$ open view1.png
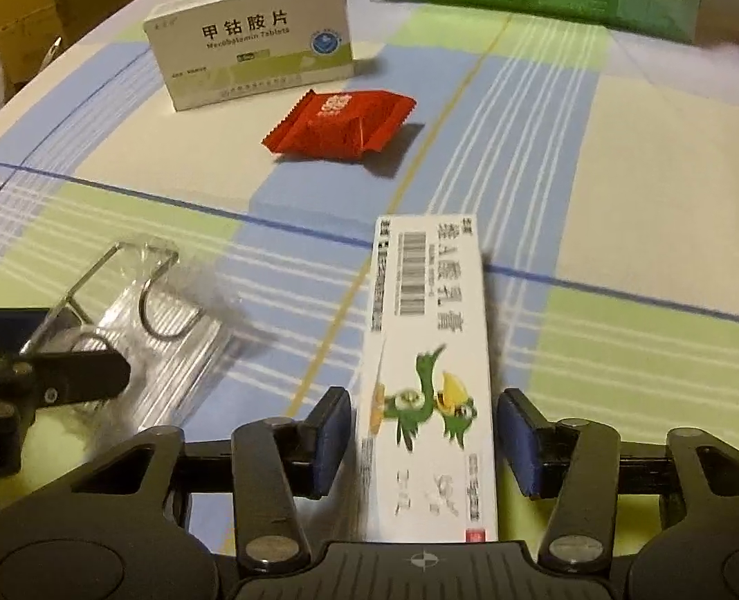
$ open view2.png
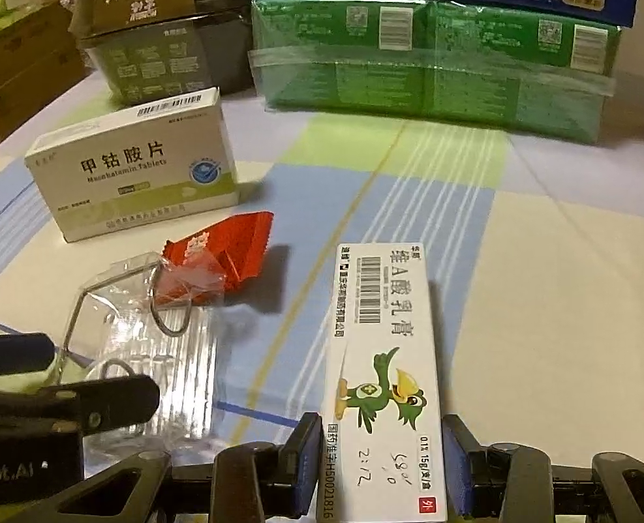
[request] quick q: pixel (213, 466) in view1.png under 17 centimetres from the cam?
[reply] yes
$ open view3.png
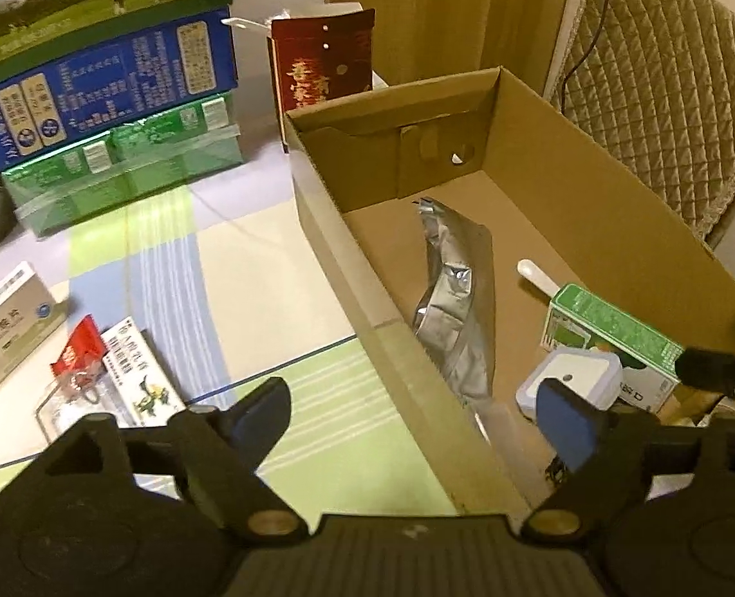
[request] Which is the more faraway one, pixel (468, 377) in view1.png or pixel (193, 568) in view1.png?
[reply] pixel (468, 377) in view1.png
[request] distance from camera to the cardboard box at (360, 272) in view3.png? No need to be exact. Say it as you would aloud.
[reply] twenty-eight centimetres
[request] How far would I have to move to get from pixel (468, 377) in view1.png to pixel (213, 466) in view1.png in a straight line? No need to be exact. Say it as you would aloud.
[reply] seven centimetres
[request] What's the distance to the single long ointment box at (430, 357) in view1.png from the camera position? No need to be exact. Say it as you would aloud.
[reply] fourteen centimetres
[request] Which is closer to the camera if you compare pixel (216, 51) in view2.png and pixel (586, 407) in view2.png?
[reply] pixel (586, 407) in view2.png
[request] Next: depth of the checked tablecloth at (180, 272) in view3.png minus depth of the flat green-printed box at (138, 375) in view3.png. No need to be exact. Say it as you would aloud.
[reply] nine centimetres
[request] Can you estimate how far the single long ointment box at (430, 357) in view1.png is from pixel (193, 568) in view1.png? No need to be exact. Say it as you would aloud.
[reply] ten centimetres
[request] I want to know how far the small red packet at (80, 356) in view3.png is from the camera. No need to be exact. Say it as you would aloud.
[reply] thirty-four centimetres
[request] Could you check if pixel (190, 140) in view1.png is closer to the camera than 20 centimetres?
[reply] no
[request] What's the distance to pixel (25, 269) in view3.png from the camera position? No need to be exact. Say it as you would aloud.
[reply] thirty-four centimetres
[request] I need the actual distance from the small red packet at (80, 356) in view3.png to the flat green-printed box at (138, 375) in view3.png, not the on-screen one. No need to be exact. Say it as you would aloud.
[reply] six centimetres
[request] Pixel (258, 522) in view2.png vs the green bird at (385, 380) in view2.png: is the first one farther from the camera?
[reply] no
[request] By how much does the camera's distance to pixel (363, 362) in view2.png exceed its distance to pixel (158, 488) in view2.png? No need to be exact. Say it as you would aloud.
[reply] seven centimetres
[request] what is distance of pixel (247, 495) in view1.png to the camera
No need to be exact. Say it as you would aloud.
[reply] seven centimetres
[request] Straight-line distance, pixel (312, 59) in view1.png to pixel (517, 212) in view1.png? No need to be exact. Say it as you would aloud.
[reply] sixteen centimetres
